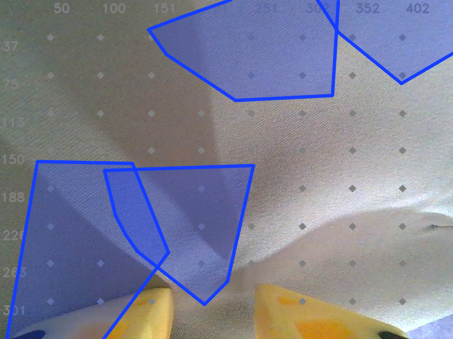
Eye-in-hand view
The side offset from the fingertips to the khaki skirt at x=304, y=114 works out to 2.4 centimeters right.
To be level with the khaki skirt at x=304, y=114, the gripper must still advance 1.2 centimeters.
